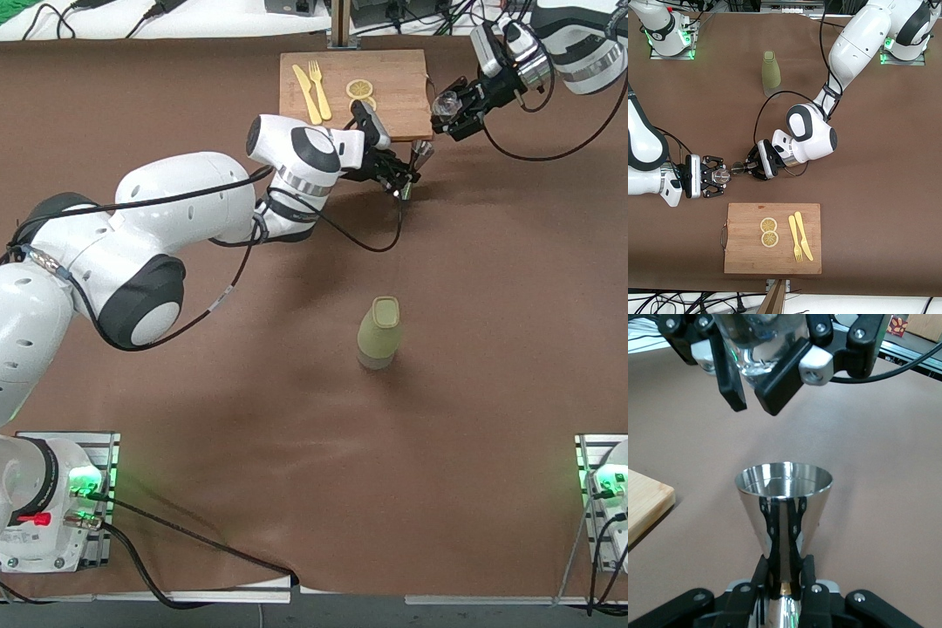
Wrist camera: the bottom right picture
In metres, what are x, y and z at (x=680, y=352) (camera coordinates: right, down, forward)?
(-0.073, -0.083, 0.183)

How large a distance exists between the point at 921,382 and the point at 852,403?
0.503 meters

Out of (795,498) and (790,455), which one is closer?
(795,498)

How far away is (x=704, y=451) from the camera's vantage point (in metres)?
0.316

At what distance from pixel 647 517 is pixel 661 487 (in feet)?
0.107

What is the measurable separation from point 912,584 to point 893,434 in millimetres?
319

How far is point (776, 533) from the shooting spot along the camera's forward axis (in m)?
0.111

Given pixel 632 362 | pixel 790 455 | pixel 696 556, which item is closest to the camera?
pixel 696 556

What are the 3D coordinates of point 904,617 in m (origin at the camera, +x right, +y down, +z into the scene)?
(0.046, 0.056, 0.093)

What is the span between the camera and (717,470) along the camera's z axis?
0.968ft

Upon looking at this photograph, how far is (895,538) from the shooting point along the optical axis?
271 mm

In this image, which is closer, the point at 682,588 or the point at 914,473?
the point at 682,588

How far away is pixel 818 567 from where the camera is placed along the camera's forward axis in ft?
0.736

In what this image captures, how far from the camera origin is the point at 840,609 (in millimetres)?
107

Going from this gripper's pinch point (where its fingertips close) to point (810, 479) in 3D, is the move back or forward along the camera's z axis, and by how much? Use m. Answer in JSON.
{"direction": "back", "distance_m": 0.023}

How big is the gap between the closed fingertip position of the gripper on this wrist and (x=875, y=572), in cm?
11.3

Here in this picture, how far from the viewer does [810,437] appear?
0.399 meters

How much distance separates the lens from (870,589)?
217 mm

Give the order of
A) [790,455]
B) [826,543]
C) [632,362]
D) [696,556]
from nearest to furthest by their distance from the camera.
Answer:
[696,556] < [826,543] < [790,455] < [632,362]

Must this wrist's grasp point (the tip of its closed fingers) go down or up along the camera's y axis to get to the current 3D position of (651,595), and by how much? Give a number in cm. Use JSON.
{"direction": "down", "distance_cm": 2.3}

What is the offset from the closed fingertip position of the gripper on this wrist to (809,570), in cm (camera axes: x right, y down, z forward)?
(1.2, -0.9, -2.6)

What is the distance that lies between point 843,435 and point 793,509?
34.5 centimetres

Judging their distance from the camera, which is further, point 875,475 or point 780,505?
point 875,475

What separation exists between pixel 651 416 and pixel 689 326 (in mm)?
211

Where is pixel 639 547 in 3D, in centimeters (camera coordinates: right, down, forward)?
(-11.5, 6.0, 20.7)

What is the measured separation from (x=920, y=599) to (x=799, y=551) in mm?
171

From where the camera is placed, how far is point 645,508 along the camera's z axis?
0.701 ft
